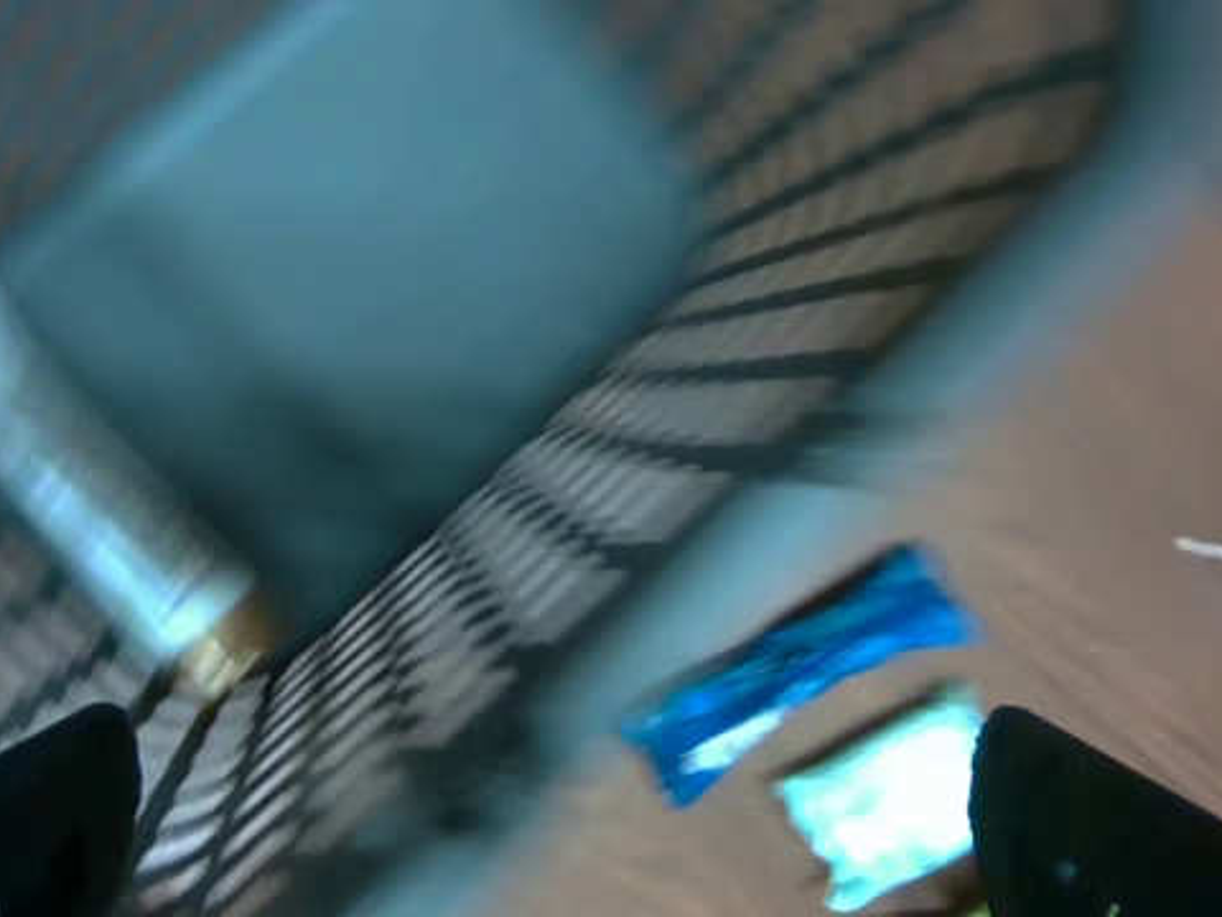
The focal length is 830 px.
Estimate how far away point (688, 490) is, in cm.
20.7
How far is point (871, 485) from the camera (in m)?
0.173
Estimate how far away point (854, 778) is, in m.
0.450
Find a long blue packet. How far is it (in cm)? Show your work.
Location: (887, 612)
Endpoints: (650, 757), (941, 589)
Size in pixels = sqrt((941 - 650)^2 + (757 - 589)^2) = 336 px
Physical size ≈ 18.7 cm
Depth = focal length * physical size / size in pixels = 830 * 18.7 / 336 = 46.2 cm
